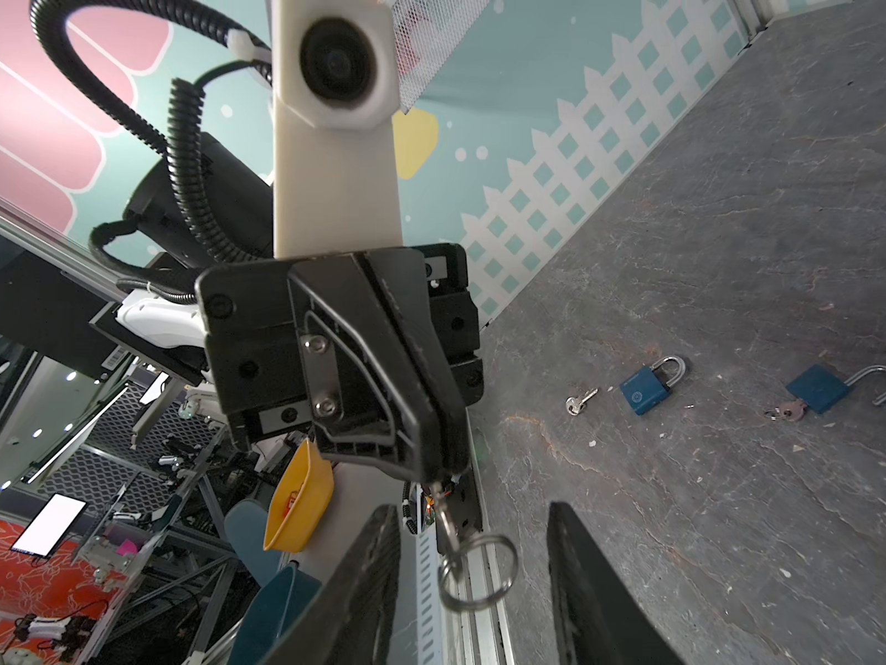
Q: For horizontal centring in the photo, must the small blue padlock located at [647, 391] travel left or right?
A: Left
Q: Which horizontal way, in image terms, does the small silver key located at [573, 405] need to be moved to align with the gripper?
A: Left
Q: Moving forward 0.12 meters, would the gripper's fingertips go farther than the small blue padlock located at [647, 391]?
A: No
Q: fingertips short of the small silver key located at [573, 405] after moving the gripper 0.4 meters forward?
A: No
